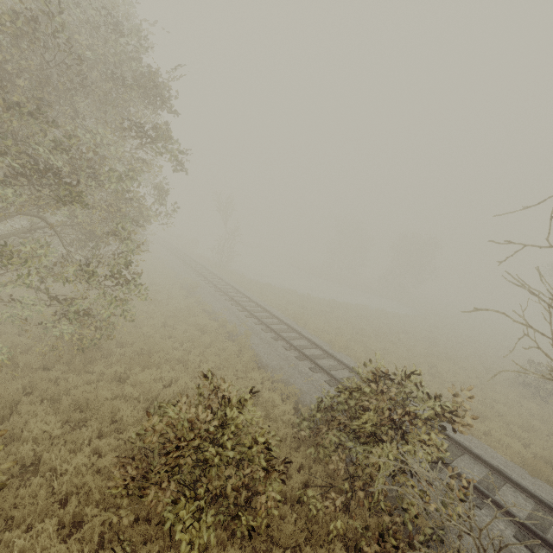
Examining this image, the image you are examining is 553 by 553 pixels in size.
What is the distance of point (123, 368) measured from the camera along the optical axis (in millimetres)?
8836

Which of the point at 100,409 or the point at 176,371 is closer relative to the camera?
the point at 100,409

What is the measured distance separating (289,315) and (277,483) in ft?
49.1

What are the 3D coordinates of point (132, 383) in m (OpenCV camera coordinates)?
(-4.36, 3.23, 8.38)

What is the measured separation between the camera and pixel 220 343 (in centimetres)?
1314

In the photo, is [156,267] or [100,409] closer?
[100,409]

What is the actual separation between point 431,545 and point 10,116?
11923mm

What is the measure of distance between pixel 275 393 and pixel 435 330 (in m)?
23.5

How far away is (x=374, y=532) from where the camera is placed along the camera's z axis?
5805mm

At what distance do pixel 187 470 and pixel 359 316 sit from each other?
22457 mm

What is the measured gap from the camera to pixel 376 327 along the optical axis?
2206 cm

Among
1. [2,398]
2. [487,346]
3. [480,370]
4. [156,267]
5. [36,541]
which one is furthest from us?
[487,346]

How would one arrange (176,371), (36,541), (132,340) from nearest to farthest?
(36,541)
(176,371)
(132,340)

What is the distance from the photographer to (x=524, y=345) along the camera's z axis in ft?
105

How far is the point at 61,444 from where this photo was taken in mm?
6336

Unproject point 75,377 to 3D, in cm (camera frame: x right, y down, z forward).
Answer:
(-597, 299, 822)

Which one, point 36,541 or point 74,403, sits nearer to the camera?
point 36,541

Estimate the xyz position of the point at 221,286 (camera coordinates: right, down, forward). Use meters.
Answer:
(-4.40, 0.80, 22.17)

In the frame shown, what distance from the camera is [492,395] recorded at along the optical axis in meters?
14.3
